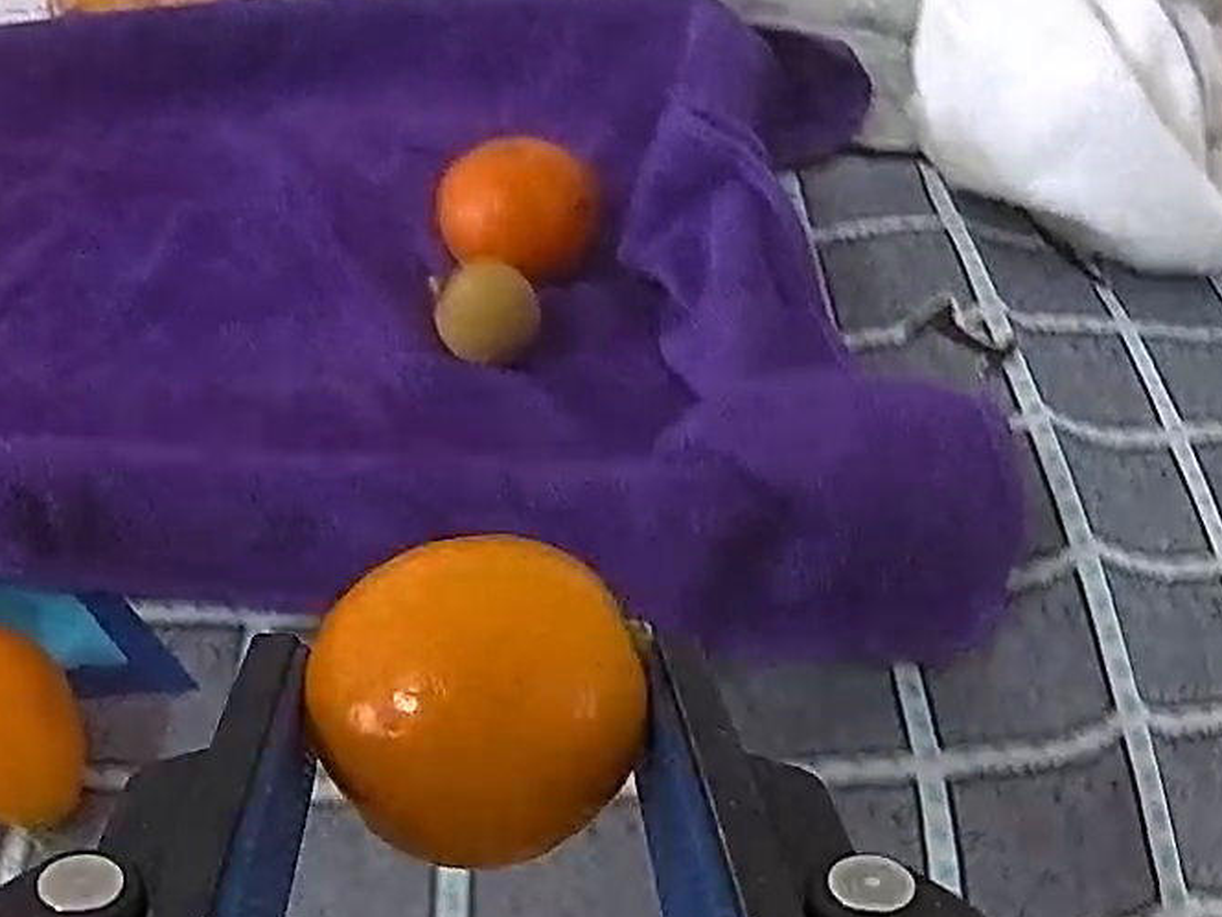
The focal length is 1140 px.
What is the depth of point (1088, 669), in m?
0.19
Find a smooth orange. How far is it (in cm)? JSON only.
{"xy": [477, 695], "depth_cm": 10.0}
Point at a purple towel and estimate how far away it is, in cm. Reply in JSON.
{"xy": [179, 400], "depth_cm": 27.1}
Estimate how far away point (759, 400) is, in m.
0.20
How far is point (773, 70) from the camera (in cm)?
31.9
